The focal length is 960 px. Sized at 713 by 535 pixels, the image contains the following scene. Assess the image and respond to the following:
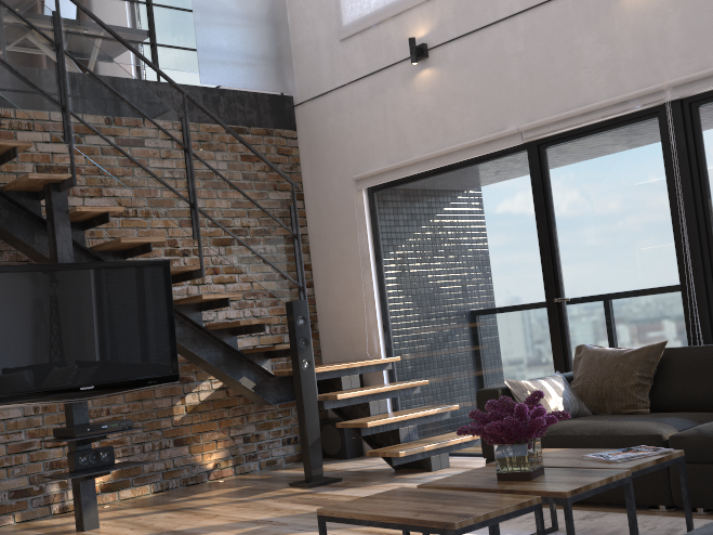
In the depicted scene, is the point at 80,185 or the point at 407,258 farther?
the point at 407,258

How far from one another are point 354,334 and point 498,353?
54.2 inches

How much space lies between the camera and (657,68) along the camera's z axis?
18.1ft

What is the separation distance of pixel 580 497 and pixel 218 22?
5387mm

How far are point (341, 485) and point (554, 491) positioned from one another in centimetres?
311

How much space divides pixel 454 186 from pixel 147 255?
2.23 metres

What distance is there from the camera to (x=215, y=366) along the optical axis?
6.46m

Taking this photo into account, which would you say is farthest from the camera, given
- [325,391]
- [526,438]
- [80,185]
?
[325,391]

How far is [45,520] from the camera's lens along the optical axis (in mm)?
5983

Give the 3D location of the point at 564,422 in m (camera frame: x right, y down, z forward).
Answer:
(1.03, 0.77, 4.76)

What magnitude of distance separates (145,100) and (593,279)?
9.74 ft

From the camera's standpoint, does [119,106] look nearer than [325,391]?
Yes

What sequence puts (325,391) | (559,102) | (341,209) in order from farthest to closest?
(341,209) > (325,391) > (559,102)

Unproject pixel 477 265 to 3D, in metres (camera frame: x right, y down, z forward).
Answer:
(0.84, -0.01, 6.62)

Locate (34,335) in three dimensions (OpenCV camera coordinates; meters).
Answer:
(-1.76, 0.37, 5.22)

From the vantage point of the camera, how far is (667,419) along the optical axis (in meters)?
4.52

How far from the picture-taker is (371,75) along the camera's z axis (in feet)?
23.8

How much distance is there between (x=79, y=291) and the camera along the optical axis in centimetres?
542

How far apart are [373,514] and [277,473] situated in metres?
4.03

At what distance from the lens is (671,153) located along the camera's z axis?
5.49 metres

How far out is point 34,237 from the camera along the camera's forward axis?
19.0 feet

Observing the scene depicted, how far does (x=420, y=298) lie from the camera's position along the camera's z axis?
704 cm

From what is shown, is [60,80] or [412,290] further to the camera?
[412,290]
